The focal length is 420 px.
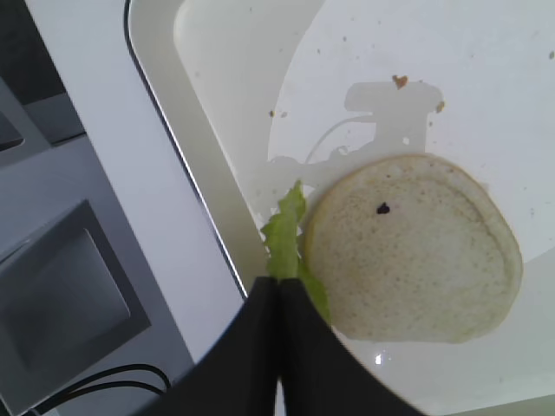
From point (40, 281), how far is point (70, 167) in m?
0.155

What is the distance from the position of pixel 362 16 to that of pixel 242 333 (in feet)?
0.477

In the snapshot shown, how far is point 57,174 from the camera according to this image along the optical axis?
451mm

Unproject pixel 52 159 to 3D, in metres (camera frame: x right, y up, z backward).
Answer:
(-0.240, 0.037, -0.451)

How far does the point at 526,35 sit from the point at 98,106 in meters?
0.201

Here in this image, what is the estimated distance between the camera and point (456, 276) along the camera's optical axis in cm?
17.9

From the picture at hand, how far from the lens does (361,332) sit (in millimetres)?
196

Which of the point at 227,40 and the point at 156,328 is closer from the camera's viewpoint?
the point at 227,40

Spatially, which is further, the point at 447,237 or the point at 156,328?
the point at 156,328

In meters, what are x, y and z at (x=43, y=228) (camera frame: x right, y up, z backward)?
(-0.218, -0.031, -0.394)

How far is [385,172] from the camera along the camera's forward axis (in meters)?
0.177

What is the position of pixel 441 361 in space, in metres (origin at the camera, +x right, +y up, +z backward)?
(0.077, -0.080, -0.204)

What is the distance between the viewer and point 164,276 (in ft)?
0.781

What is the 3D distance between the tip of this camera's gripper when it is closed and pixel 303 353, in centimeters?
4.1

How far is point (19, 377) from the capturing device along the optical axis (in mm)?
273

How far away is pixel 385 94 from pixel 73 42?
16.0 cm

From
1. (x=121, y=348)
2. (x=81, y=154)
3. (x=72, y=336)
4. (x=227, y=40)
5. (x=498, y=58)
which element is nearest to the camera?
(x=498, y=58)

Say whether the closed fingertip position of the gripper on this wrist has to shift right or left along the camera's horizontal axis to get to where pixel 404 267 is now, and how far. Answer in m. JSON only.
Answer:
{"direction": "right", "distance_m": 0.054}

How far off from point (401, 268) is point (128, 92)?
0.521 feet

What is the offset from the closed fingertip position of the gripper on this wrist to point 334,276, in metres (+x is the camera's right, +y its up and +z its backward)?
(0.025, -0.004, -0.073)

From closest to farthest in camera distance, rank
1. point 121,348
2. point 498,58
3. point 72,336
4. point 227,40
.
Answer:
point 498,58
point 227,40
point 72,336
point 121,348

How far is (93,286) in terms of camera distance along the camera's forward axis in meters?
0.416

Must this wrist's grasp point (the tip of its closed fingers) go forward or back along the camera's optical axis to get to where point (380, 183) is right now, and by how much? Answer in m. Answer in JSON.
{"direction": "forward", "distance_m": 0.059}

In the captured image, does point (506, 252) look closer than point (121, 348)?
Yes

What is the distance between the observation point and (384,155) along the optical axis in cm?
18.9

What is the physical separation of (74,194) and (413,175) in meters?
0.394

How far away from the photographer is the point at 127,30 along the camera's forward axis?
18.3 centimetres
